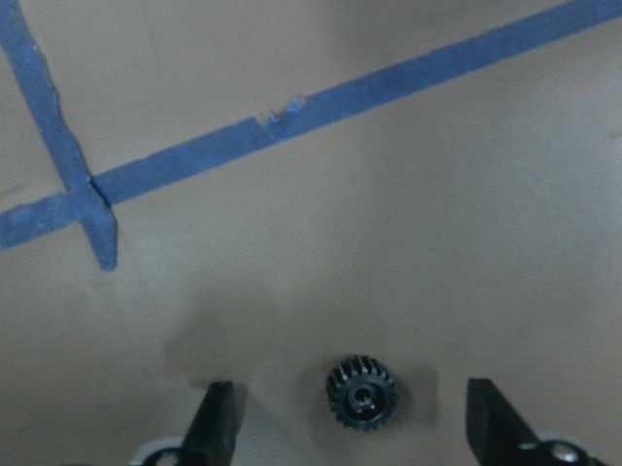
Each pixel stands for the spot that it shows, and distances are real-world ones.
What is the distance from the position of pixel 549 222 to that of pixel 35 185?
16.3cm

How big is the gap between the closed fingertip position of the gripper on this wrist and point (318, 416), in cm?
1.4

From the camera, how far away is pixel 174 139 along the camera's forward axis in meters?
0.135

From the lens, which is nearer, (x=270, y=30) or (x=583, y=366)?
(x=270, y=30)

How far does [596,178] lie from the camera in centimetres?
15.1

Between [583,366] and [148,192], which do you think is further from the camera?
[583,366]

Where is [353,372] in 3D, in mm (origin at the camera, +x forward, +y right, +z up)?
(143, 13, -44)

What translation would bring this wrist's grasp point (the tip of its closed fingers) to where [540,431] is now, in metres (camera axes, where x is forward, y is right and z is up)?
(0.003, 0.070, -0.014)

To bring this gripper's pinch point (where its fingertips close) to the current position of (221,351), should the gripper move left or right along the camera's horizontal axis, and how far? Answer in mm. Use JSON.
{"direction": "left", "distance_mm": 42}

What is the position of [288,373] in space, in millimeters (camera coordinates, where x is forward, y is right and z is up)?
(149, -8, -46)

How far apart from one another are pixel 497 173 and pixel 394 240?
40mm

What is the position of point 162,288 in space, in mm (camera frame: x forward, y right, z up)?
(140, -47, -17)

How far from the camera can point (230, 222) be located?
0.140 meters

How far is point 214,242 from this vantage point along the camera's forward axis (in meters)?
0.140

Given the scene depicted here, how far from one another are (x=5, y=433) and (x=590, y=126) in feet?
0.699

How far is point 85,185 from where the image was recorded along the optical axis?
133 mm

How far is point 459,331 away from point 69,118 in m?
0.140

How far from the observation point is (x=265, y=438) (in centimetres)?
15.1

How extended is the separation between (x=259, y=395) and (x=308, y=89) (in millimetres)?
99

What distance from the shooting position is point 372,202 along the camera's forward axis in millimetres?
144

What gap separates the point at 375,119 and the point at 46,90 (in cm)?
9.7

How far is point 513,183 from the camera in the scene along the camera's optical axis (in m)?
0.148

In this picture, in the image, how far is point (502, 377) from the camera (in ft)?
0.518
